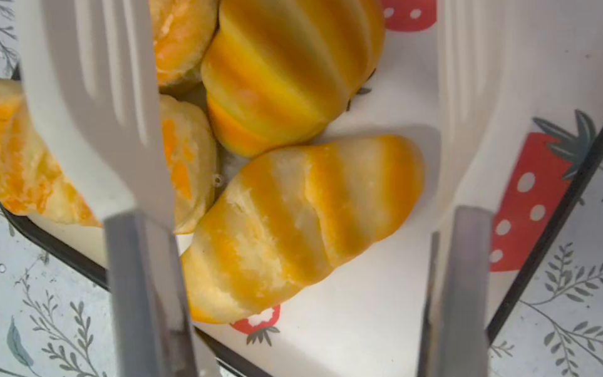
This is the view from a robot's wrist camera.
From the camera's viewpoint, the closer of the striped roll @ (301,221) and point (417,210) is the striped roll @ (301,221).
The distance between the lens and the strawberry tray @ (365,365) is 0.20m.
The estimated depth of point (335,216) from the camera is 0.18m.
The picture puts point (245,236) at a depth of 0.18m.
The depth at point (356,370) is 0.20m.
The picture puts point (73,290) at a depth of 0.23m.
Compared with point (338,4), point (290,357) is farther from the lens by 0.03m.
